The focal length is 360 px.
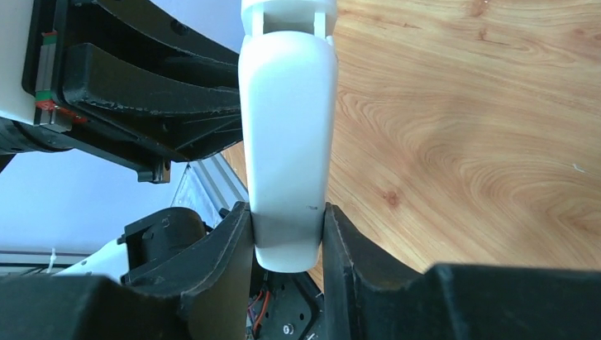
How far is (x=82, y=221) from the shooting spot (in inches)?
23.73

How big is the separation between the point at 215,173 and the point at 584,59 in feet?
1.526

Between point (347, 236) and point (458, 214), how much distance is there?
7.11 inches

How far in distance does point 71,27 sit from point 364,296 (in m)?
0.144

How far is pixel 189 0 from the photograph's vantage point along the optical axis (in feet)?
1.691

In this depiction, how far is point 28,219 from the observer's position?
555 millimetres

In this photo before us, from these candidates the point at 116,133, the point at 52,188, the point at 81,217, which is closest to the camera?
the point at 116,133

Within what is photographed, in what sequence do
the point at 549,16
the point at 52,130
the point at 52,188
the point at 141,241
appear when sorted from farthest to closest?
the point at 52,188
the point at 141,241
the point at 549,16
the point at 52,130

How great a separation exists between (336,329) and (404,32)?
29.2 centimetres

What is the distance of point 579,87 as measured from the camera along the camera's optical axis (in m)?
0.216

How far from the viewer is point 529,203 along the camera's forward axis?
0.737 feet

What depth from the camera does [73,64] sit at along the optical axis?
12.6 centimetres

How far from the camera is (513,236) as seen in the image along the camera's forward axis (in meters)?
0.227

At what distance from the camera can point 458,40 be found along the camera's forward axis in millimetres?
282

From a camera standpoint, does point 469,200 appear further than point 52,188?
No

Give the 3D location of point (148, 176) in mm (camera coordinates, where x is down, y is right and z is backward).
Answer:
(4, -88, -200)

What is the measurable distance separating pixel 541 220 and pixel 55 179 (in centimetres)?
63.1

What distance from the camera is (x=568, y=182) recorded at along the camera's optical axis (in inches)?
8.33

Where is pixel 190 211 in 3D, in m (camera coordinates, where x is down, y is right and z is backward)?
(0.041, -0.110, -0.349)

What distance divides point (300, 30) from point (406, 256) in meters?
0.218

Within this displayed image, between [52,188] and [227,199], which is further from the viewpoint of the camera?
[52,188]

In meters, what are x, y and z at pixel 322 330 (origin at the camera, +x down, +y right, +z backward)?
(0.149, 0.020, -0.328)

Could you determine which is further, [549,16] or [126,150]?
[549,16]
